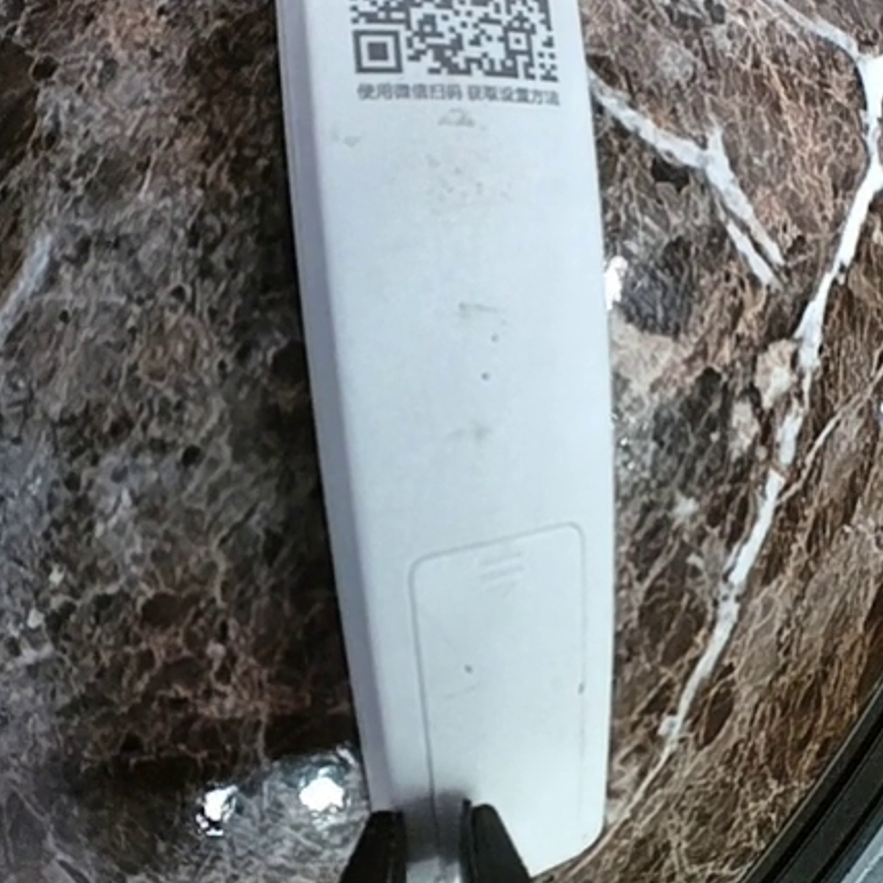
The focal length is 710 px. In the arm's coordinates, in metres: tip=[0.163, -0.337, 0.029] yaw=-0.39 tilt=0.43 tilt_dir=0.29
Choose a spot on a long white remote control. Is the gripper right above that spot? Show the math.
Long white remote control: at (442, 147)
Spot straight below the gripper: (434, 836)
Offset right in the picture ~ 0.000 m
Offset up in the picture ~ 0.091 m
Picture right, in the arm's axes = (cos(yaw), sin(yaw)) = (cos(-0.39), sin(-0.39)) = (0.925, -0.380)
Picture up, in the arm's axes = (-sin(yaw), cos(yaw)) = (0.380, 0.925)
Move = offset right * picture right + offset up * picture up = 0.000 * (0.925, -0.380) + 0.091 * (0.380, 0.925) = (0.035, 0.084) m
Target = tip + move = (0.163, -0.337) + (0.035, 0.084) = (0.198, -0.253) m
Distance to move = sqrt(0.035**2 + 0.084**2) = 0.091 m
Lined up (within 0.02 m)? 0.091 >= 0.02, so no
